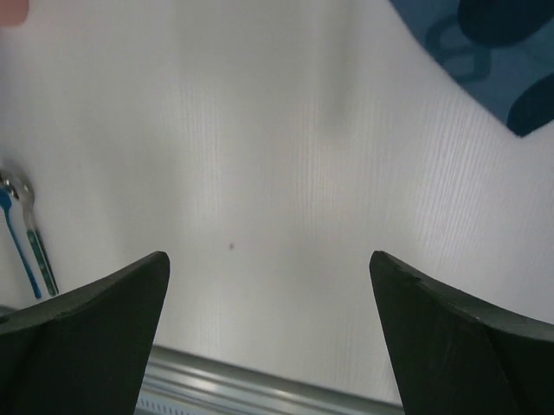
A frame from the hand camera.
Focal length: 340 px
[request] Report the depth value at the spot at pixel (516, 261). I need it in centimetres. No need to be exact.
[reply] 32 centimetres.
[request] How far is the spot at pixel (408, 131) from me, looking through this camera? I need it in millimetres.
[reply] 301 millimetres.
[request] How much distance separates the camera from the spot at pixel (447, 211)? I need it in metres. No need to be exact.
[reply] 0.32 metres.
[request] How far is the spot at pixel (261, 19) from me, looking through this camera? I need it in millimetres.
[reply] 298 millimetres.
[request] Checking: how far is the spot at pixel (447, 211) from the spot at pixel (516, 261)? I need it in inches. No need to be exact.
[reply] 3 inches.
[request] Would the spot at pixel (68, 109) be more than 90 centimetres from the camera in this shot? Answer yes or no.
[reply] No.
